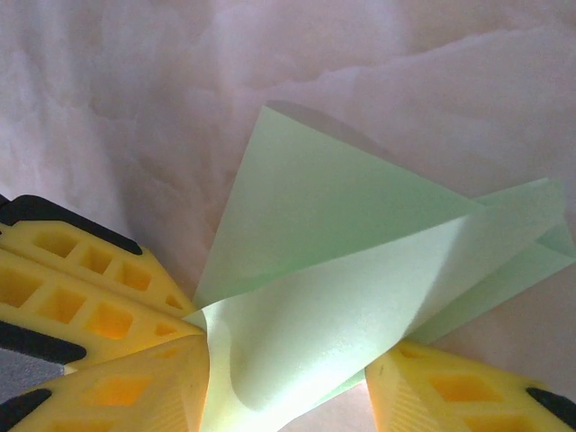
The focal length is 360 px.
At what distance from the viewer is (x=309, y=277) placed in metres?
0.095

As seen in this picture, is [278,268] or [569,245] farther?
[278,268]

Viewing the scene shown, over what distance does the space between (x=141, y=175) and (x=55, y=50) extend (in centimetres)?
7.4

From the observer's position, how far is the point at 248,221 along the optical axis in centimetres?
10.7

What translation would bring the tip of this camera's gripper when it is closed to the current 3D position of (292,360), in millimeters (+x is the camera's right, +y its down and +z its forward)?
(1, 4, 4)

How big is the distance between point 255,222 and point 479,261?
0.060 metres

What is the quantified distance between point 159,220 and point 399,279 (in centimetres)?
8.8

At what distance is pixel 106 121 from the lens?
0.452ft

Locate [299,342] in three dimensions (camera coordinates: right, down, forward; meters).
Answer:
(0.003, 0.033, 0.096)

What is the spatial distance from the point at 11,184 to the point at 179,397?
178 millimetres

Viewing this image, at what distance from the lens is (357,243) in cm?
8.9

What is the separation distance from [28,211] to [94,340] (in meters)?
0.049

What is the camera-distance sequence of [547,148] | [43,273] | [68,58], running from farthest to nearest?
[68,58], [43,273], [547,148]

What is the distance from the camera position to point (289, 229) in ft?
0.326

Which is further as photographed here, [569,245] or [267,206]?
[267,206]

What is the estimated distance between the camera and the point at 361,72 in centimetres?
8.5

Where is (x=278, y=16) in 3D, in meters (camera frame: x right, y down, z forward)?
(-0.003, -0.055, 0.094)

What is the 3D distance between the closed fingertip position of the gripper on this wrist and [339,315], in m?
0.017

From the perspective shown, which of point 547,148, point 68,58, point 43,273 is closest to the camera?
point 547,148

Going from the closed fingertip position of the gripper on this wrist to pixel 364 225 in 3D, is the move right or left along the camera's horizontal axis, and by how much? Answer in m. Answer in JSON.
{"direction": "right", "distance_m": 0.018}

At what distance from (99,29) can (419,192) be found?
132mm

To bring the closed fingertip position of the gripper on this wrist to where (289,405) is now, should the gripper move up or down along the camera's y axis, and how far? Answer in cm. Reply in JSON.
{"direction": "down", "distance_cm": 2.0}

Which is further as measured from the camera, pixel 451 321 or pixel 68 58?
pixel 68 58

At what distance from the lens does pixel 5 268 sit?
0.086m

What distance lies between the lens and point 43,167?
166 millimetres

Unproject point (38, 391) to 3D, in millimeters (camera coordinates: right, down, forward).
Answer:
(-46, 31, 64)

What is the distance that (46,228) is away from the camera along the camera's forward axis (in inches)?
4.09
